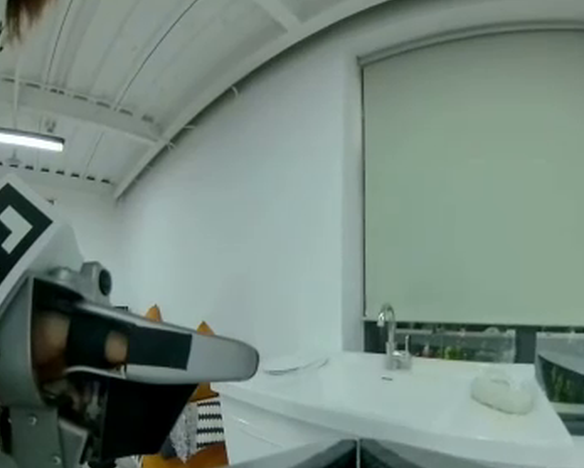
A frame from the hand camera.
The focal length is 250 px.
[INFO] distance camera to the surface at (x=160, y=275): 2.31 m.
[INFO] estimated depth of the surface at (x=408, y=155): 1.15 m.
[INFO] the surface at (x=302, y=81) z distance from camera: 1.54 m.
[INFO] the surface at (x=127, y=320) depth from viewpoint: 0.11 m.
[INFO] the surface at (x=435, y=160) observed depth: 1.06 m.
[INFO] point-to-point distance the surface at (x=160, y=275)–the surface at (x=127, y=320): 2.49 m.
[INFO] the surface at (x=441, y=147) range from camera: 1.05 m.
